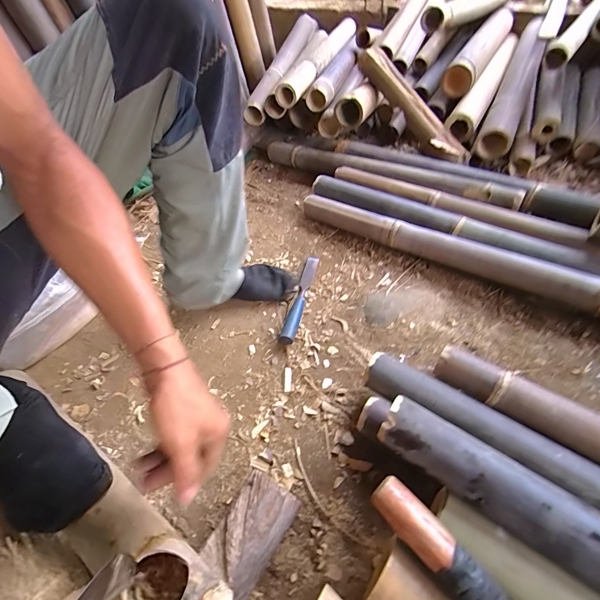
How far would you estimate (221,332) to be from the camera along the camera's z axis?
62.3cm

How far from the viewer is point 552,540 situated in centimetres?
30.4

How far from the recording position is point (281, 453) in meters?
0.476

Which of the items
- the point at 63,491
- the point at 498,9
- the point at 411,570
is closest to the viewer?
the point at 411,570

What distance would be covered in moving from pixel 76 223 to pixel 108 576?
0.990ft

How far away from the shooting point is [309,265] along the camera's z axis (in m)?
0.716

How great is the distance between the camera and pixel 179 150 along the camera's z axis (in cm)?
41.9

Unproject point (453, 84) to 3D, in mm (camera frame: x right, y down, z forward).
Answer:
(418, -589, 909)

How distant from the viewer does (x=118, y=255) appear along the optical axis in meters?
0.304

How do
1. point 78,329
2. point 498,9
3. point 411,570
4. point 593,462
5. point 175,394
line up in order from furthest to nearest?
point 498,9, point 78,329, point 593,462, point 411,570, point 175,394

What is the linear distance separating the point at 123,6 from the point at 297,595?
2.119 ft

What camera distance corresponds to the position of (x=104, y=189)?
317 millimetres

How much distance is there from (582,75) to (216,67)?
1.210m

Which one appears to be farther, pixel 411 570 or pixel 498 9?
pixel 498 9

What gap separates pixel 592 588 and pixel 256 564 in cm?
32.1

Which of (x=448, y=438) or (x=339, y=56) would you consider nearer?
(x=448, y=438)

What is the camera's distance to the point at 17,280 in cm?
37.9

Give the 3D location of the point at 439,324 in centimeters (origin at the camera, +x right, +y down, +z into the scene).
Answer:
(25.0, 4.5, 59.6)

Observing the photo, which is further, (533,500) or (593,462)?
(593,462)

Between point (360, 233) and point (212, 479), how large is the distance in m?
0.558

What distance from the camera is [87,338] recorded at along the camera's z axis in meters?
0.637

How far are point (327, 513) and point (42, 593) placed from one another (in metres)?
0.309

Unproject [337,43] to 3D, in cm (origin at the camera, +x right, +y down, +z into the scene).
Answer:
(14.0, -97.0, 125.9)
